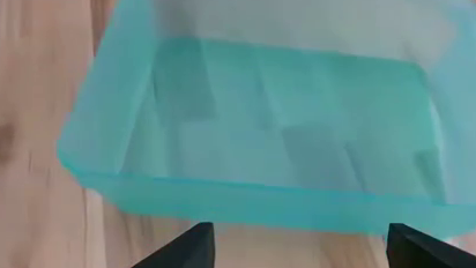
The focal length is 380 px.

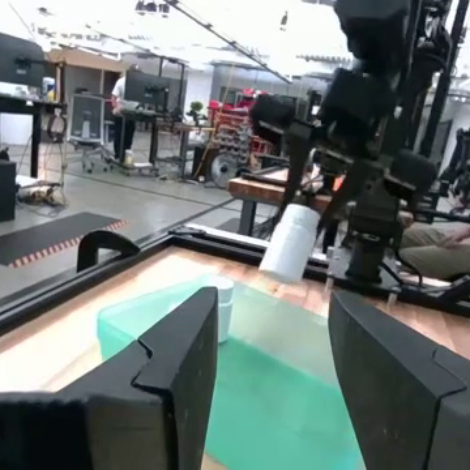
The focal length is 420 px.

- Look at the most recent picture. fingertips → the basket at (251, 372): 37.8 cm.
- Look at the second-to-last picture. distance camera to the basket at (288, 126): 28.5 cm.
